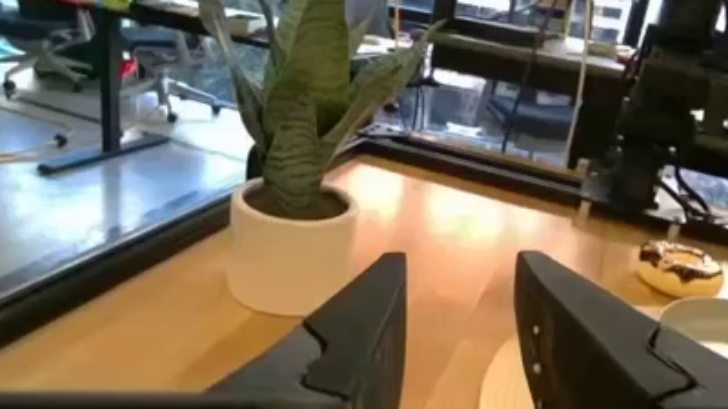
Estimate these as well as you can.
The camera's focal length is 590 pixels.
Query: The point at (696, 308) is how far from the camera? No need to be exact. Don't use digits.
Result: forty-eight centimetres
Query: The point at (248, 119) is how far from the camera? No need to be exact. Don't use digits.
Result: forty-two centimetres
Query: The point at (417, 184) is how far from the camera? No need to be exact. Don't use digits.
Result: seventy-five centimetres
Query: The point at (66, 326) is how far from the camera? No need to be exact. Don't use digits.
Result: forty centimetres
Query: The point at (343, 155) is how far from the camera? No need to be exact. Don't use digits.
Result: eighty centimetres
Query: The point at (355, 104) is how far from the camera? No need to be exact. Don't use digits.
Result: forty centimetres
